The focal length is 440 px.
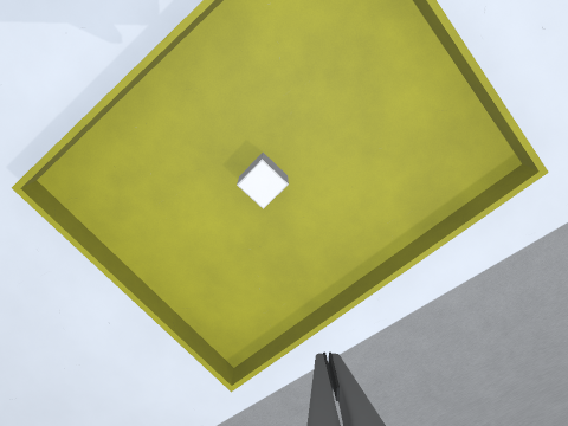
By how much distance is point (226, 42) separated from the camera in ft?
1.014

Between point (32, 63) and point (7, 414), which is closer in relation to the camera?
point (32, 63)

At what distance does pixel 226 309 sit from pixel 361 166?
6.59 inches

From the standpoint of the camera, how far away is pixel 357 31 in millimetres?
309

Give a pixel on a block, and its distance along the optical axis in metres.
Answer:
(263, 180), 0.316 metres

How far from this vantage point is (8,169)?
33.9 cm

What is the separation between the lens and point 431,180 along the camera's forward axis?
346 mm

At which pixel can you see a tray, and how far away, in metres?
[343,142], 0.335 metres

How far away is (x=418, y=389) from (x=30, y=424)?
3.668 feet

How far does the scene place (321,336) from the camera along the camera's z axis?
1.299 feet

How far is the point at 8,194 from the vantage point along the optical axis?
346mm

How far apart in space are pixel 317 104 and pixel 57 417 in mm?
384

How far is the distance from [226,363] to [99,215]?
0.171 meters

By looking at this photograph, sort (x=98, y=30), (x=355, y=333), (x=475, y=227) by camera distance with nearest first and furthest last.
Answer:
(x=98, y=30) < (x=475, y=227) < (x=355, y=333)

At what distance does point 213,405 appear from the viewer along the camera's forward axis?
16.53 inches

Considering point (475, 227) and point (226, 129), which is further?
point (475, 227)

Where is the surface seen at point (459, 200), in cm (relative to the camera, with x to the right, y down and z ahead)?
(13.9, -1.0, 35.2)

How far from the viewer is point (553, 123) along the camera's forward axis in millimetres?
336

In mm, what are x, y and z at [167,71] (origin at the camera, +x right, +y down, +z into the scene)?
(-84, -102, 315)
